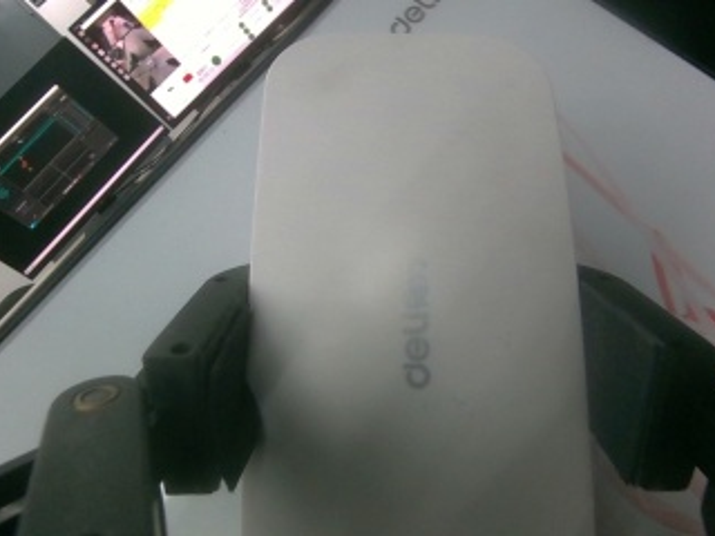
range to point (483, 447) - 8.0 cm.
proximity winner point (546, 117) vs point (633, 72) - Point (546, 117).
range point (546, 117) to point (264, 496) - 8.5 cm.
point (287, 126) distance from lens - 9.2 cm.
